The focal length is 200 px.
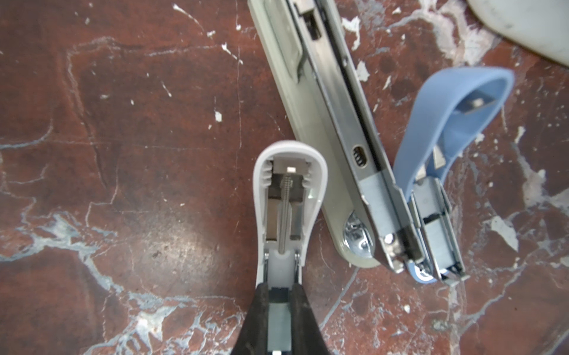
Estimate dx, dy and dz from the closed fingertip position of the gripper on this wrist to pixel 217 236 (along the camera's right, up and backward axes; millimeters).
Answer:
(-32, 20, -18)

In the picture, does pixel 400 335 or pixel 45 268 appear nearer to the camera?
pixel 45 268

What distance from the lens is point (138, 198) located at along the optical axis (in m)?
0.107

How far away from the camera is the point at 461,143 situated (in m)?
0.087

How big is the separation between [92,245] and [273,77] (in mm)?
128

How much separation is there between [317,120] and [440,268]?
0.333 ft

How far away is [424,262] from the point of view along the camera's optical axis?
0.372ft

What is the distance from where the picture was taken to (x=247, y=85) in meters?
0.109

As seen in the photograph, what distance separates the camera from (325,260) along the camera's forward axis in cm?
11.8

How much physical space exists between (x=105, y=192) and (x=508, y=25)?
22.9 cm

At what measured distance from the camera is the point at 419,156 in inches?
3.16

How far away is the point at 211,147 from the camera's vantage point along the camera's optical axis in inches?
4.29

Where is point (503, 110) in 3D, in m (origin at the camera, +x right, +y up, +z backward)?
(0.138, 0.039, -0.123)

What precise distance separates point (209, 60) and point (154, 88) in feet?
0.104

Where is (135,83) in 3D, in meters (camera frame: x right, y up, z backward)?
(-0.073, 0.046, -0.104)

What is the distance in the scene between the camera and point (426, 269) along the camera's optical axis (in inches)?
4.47

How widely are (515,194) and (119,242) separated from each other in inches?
9.35

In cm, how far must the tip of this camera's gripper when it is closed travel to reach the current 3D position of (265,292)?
1.4

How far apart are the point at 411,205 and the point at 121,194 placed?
15.2cm

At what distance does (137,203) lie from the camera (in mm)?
107

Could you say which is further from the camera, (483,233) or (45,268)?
(483,233)

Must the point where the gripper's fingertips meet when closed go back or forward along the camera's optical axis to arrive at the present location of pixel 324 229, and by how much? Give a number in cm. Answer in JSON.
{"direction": "forward", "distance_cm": 2.3}

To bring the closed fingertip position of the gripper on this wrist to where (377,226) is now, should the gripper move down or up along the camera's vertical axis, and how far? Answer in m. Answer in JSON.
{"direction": "up", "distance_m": 0.031}

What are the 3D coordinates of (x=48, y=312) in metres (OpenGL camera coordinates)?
(-0.122, -0.067, -0.107)
